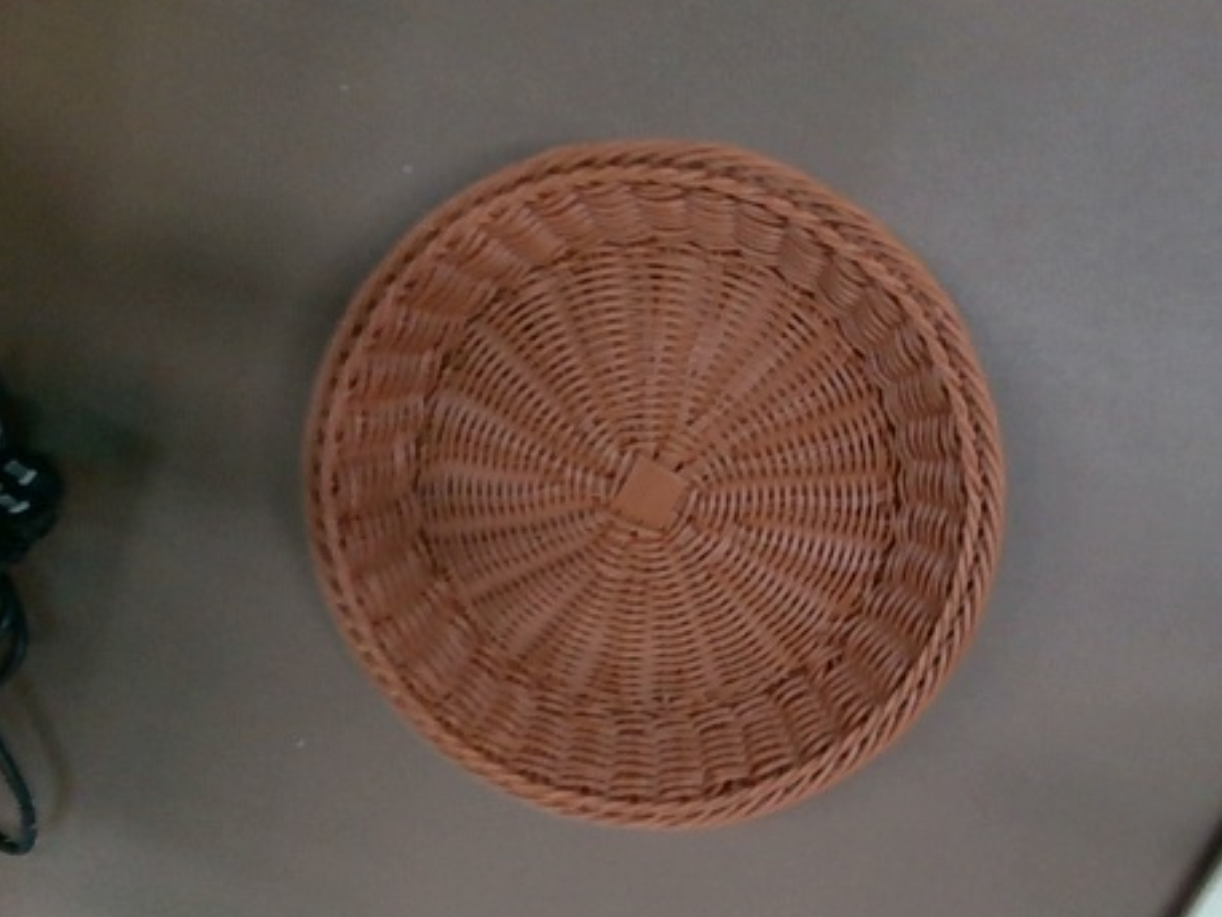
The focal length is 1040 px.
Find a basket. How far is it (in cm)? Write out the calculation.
Position in the image: (655, 459)
Opposite edges: (306, 485), (1000, 485)
Apparent size = 1000 - 306 = 694 px
Physical size ~ 29.0 cm
Distance from the camera = focal length * physical size / apparent size = 1040 * 29.0 / 694 = 43.5 cm
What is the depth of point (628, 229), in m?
0.43
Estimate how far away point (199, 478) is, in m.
0.51
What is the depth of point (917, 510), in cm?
45.3
